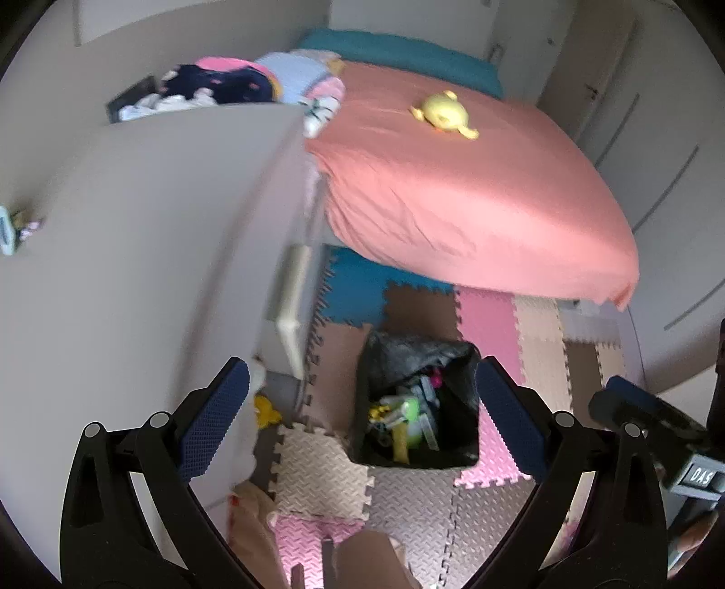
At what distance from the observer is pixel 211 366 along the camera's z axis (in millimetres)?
185

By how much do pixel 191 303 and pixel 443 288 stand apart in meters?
1.03

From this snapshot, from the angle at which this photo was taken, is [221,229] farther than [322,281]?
No

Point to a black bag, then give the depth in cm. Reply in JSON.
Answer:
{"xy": [419, 356], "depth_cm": 71.0}

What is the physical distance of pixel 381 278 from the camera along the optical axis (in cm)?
109.2

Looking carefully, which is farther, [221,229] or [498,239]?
[498,239]

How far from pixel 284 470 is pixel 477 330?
841mm

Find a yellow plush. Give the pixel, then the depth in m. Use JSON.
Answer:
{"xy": [442, 113], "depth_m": 0.852}

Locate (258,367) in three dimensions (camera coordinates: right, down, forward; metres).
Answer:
(-0.272, 0.198, 0.676)

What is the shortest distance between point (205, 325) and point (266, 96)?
1.861 ft

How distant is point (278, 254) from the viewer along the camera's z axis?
1.234ft

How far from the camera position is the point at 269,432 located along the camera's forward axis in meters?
0.72

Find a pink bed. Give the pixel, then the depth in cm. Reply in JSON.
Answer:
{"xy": [453, 181], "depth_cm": 75.8}

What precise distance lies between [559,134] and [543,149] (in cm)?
56.3

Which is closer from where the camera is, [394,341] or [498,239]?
[394,341]

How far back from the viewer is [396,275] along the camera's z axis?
1.10 m

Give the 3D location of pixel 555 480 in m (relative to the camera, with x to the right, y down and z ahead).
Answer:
(0.045, 0.045, 0.042)

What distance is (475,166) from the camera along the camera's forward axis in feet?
2.69

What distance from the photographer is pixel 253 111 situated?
12.20 inches

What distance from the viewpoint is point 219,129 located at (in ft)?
0.91

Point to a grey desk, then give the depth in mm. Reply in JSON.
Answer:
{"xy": [150, 254], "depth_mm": 179}
